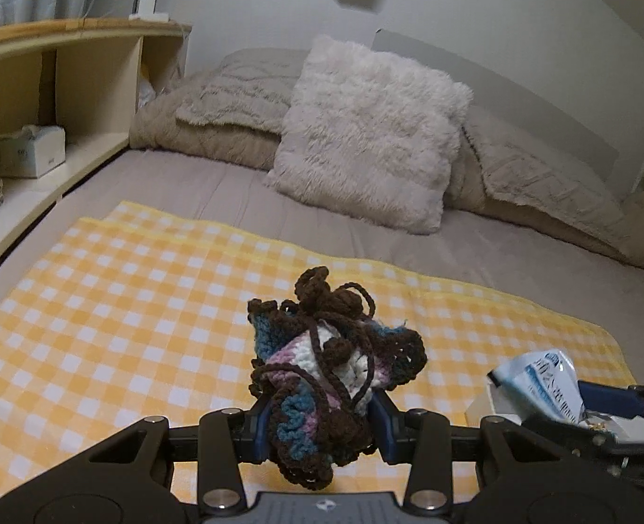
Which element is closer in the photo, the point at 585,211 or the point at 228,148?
the point at 228,148

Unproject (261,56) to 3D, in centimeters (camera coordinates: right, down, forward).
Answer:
(-15.3, -53.9, 78.9)

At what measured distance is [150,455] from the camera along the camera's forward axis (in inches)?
2.69

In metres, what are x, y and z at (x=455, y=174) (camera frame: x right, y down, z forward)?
(0.324, -0.222, 0.803)

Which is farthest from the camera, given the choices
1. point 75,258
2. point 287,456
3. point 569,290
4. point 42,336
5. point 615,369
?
point 569,290

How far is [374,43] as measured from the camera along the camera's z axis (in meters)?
0.938

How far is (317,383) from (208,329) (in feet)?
0.866

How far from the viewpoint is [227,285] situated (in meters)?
0.422

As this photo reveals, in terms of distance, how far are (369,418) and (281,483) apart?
163 millimetres

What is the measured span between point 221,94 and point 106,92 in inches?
11.57

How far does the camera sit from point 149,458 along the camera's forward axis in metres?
0.067

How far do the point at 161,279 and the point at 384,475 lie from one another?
0.328m

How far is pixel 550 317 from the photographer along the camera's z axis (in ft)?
1.771

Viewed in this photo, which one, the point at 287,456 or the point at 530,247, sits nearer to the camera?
the point at 287,456

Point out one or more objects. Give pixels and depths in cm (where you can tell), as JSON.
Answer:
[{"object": "sachet", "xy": [542, 385], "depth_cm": 17.5}, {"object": "fluffy white pillow", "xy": [367, 135], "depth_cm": 62.5}, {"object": "grey bed", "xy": [467, 249], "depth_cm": 67.7}, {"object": "yellow checked cloth", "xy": [114, 328], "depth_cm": 31.3}, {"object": "tissue box", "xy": [29, 152]}, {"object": "wooden shelf", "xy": [20, 111]}]

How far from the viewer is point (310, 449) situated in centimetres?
11.2

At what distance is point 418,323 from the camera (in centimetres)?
45.1

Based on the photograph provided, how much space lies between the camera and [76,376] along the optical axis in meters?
0.251
